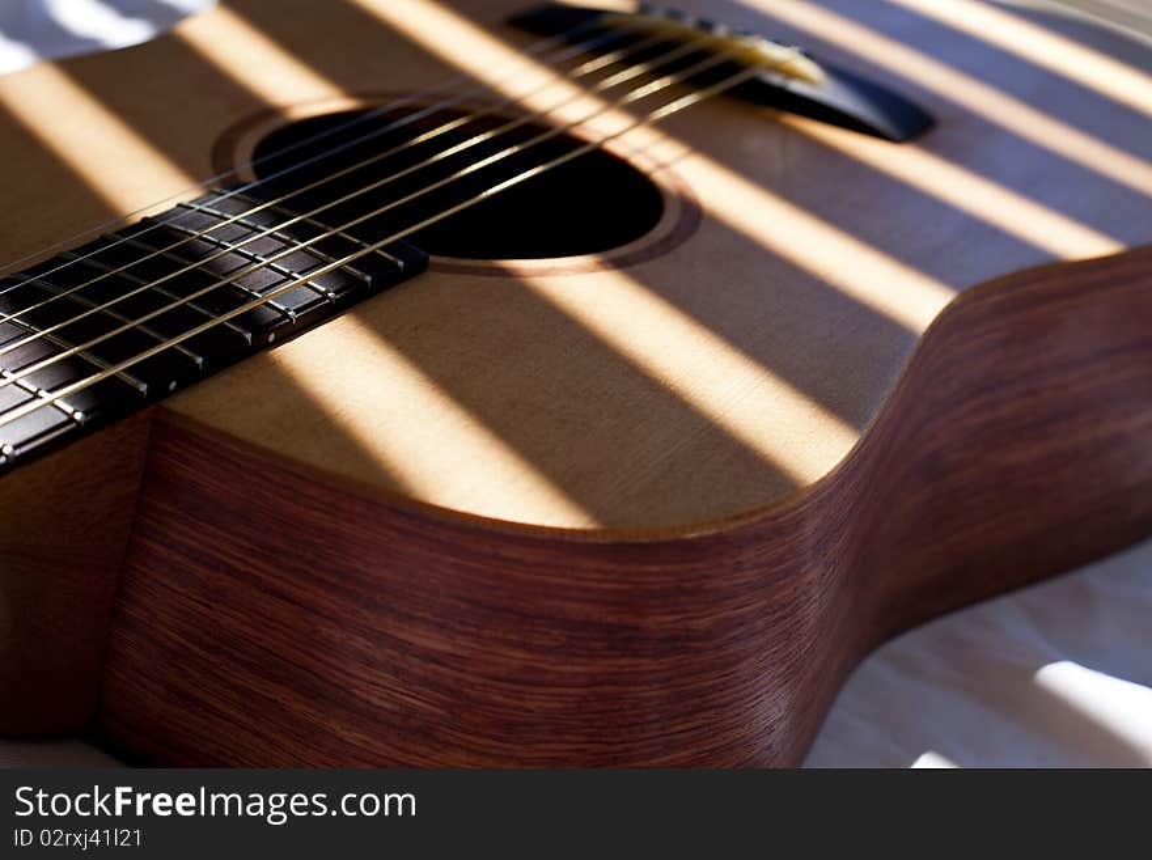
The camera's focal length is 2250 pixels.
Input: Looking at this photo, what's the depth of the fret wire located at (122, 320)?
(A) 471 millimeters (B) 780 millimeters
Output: A
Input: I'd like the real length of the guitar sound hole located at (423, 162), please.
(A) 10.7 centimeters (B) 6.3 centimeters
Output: A
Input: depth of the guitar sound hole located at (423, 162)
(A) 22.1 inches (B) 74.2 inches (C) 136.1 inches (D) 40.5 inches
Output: A
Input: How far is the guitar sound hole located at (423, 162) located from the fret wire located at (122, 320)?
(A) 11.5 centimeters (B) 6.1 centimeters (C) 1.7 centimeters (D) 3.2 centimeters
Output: A
